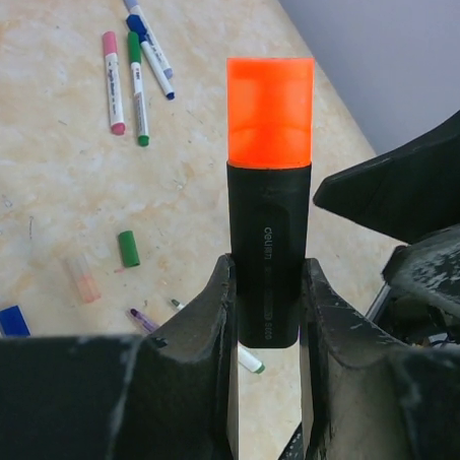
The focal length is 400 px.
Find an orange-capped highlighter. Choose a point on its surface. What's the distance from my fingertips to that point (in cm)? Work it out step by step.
Where the fingertips would meet: at (273, 268), depth: about 14.9 cm
Orange-capped highlighter: at (269, 89), depth: about 11.3 cm
Forward = object depth - fingertip depth = 11.3 - 14.9 = -3.6 cm
Right of the fingertips: about -0.1 cm
Down from the fingertips: about -5.6 cm
Straight-line distance = sqrt(forward^2 + right^2 + down^2) = sqrt((-3.6)^2 + (-0.1)^2 + (-5.6)^2) = 6.7 cm
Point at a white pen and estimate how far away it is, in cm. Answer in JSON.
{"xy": [249, 360], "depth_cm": 37.5}
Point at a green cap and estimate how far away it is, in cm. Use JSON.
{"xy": [134, 41], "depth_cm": 43.3}
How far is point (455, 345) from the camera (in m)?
0.484
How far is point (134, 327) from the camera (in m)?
0.320
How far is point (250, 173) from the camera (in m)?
0.122
